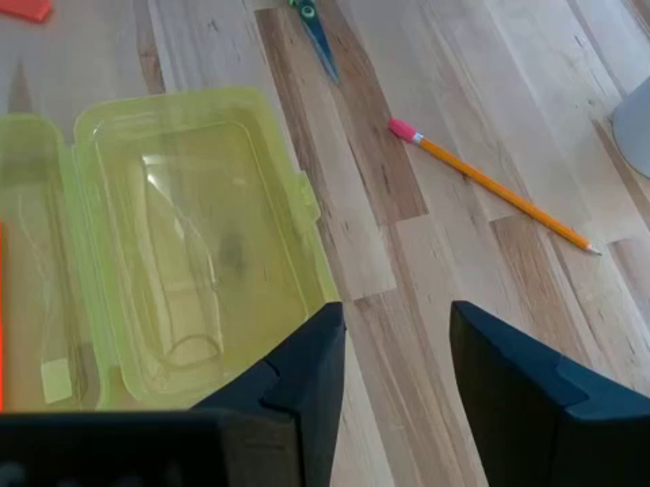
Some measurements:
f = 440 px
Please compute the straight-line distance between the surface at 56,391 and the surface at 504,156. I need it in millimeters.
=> 375
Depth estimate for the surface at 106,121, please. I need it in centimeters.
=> 34.4
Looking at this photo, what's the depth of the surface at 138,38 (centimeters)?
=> 39.4
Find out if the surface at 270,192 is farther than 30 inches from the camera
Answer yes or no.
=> No.
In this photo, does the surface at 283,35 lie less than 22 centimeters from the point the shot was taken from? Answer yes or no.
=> No.
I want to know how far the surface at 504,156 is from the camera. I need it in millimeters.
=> 369
